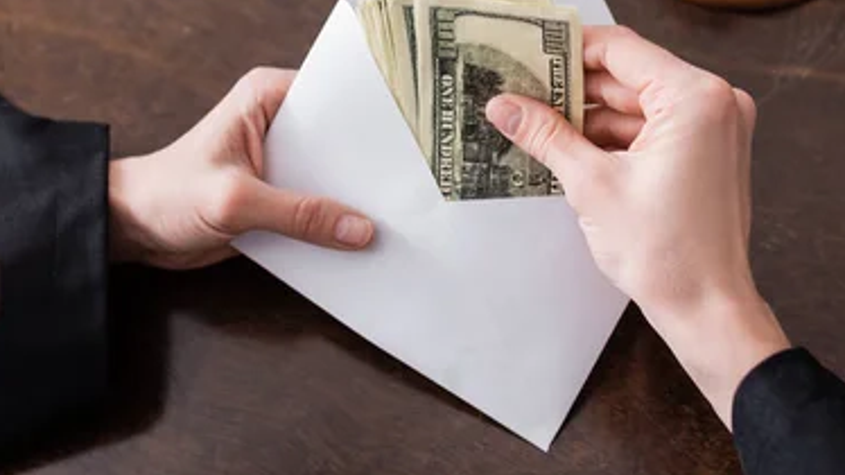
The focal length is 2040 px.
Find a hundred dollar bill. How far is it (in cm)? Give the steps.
Location: (482, 73)
Opposite edges: (477, 197), (500, 1)
Size in the image = √((500 - 477)² + (197 - 1)²) = 197 px
Physical size ≈ 8.5 cm
Distance from the camera = focal length · physical size / size in the image = 2040 · 8.5 / 197 = 88.0 cm
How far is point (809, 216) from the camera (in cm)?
88.9
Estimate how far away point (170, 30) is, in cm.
95.7
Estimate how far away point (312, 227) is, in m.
0.85
